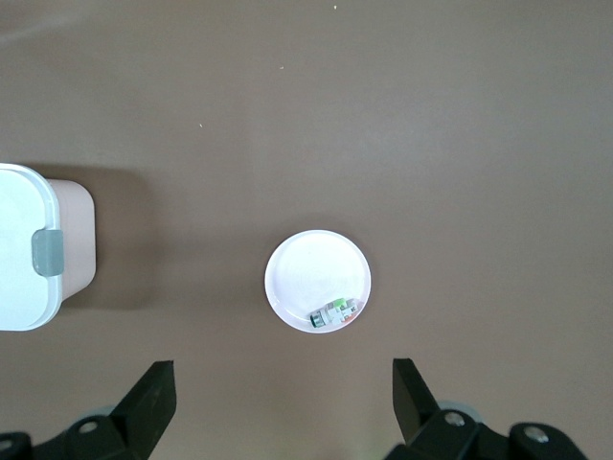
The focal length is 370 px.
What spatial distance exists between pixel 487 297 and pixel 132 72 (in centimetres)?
72.9

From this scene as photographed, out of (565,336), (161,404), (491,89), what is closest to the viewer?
(161,404)

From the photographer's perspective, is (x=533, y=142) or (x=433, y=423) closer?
(x=433, y=423)

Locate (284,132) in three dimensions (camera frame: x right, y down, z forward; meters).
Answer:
(-0.040, -0.168, 0.630)

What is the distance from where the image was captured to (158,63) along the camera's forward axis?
62.1 cm

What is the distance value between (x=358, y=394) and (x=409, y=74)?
22.60 inches

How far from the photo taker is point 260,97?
624 millimetres

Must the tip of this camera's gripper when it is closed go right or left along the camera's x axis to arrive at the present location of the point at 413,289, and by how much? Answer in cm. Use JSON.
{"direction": "right", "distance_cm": 19.7}

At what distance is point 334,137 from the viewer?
0.63 meters

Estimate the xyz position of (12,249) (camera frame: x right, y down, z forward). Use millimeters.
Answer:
(-410, 25, 509)

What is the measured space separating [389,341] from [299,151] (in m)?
0.38

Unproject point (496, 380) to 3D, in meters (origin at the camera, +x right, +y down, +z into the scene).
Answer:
(0.346, 0.275, 0.676)

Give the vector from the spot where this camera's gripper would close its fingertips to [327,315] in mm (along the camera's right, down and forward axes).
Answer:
(42, 85, 475)

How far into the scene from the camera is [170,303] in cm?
67.6

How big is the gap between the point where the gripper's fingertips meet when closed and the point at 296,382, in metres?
0.57

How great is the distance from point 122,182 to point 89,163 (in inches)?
2.60

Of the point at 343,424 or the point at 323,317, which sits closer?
the point at 323,317

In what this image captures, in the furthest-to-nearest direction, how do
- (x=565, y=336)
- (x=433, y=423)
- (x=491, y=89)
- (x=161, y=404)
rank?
(x=565, y=336) → (x=491, y=89) → (x=161, y=404) → (x=433, y=423)

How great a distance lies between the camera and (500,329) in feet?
2.18

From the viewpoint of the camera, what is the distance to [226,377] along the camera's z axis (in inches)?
27.24

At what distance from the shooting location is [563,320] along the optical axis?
25.88 inches

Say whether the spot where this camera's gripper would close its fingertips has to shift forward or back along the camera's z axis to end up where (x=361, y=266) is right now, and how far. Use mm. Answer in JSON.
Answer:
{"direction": "forward", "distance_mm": 483}

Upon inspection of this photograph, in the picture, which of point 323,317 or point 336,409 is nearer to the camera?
point 323,317

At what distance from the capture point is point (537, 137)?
618 millimetres

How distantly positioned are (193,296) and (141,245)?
0.430 ft

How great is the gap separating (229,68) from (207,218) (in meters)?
0.26

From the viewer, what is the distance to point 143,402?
0.12 meters
